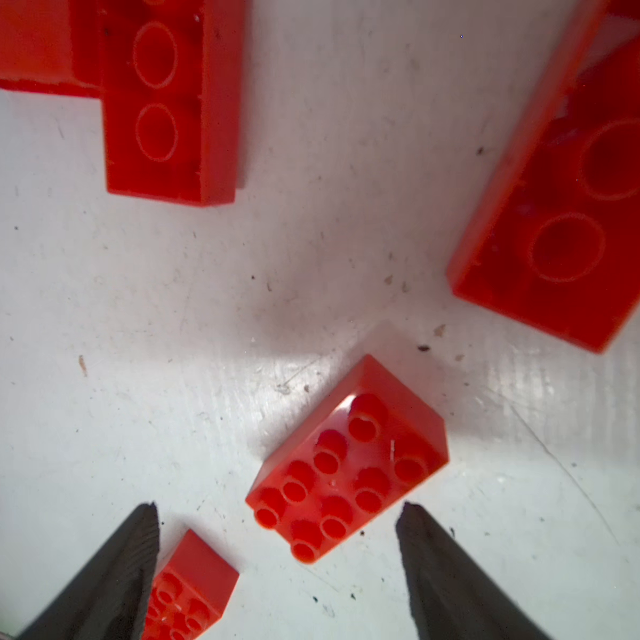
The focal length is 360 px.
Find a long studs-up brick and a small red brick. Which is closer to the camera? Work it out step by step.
Long studs-up brick: pixel (349, 472), depth ≈ 11.2 cm
Small red brick: pixel (192, 583), depth ≈ 15.8 cm
Compare the depths: 11.2 < 15.8
Answer: long studs-up brick
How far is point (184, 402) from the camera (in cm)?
15.2
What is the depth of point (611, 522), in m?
0.109
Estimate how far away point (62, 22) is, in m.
0.090
